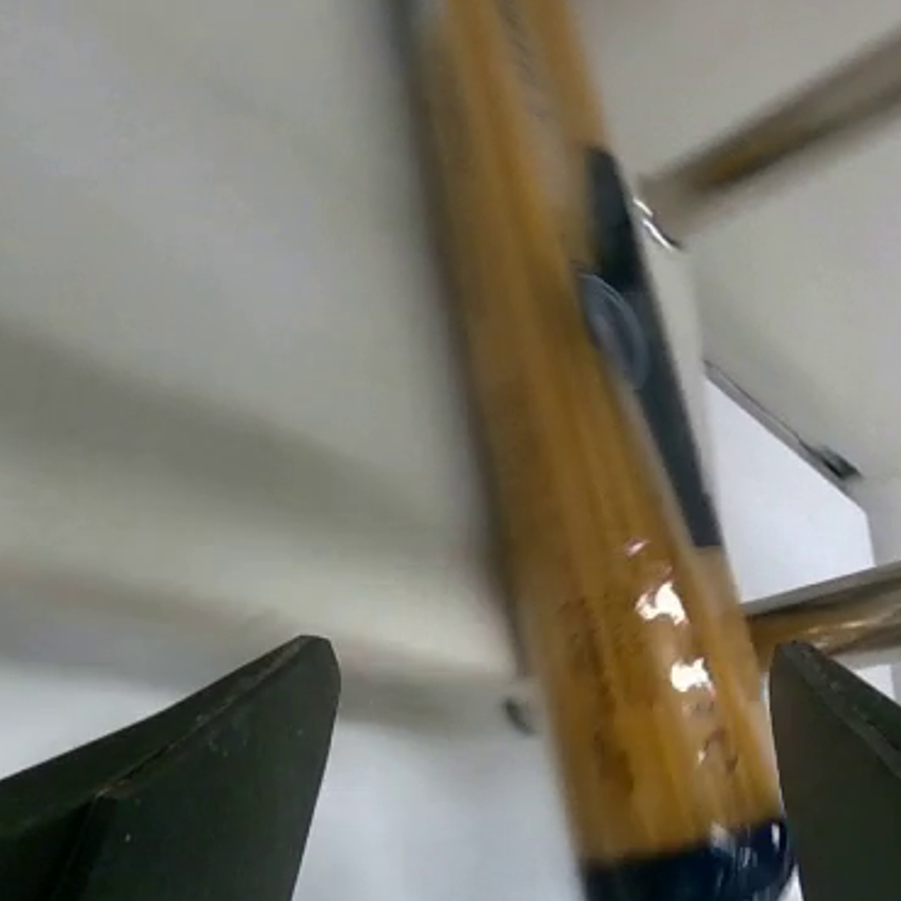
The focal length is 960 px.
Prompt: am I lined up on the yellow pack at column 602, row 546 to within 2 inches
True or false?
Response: True

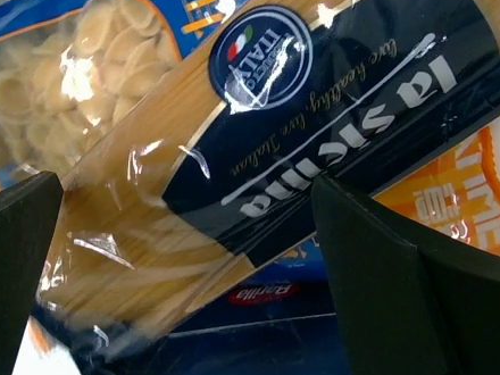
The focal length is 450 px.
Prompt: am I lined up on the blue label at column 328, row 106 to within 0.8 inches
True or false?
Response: False

